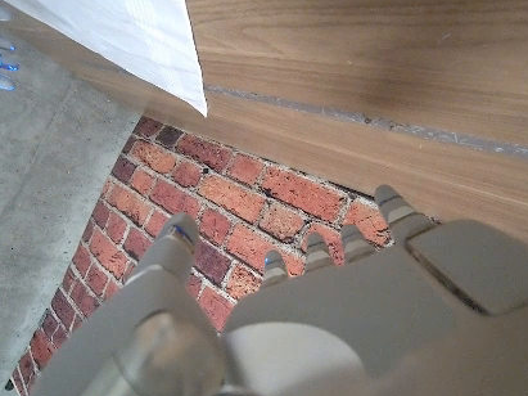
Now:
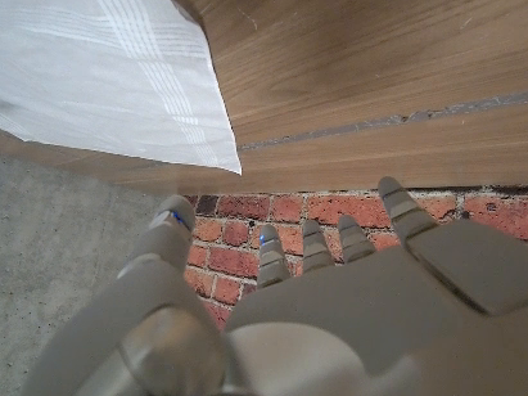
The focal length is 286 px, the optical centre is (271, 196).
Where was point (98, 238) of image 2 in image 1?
[43, 127]
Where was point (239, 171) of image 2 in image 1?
[205, 113]
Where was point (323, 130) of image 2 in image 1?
[290, 101]
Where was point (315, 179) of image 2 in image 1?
[278, 150]
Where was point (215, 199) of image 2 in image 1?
[178, 134]
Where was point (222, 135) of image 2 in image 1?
[188, 65]
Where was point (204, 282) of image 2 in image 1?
[141, 210]
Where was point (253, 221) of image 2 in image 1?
[208, 169]
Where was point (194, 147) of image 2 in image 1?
[159, 67]
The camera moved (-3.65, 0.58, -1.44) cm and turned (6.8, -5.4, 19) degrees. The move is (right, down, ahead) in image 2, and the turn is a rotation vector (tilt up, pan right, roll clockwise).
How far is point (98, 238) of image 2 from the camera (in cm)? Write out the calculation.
In image 1: (43, 127)
Lens distortion: small, but non-square pixels can throw off triangulation
Depth by eye: about 85.6 cm
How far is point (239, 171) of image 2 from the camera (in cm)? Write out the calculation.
In image 1: (205, 113)
Lens distortion: small, but non-square pixels can throw off triangulation
Depth by eye: about 54.6 cm
